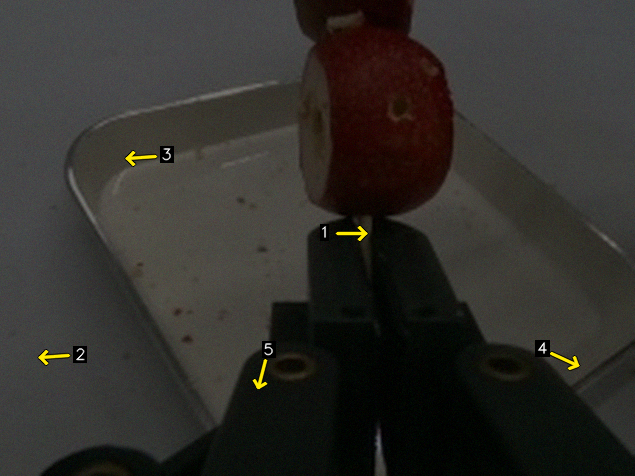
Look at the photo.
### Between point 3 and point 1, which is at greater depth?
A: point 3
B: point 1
A

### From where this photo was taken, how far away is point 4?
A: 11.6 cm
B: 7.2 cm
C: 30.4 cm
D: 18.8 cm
D

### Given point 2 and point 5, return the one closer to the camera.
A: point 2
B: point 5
B

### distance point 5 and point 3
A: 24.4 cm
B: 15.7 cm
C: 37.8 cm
B

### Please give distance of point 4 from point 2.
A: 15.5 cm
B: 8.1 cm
A

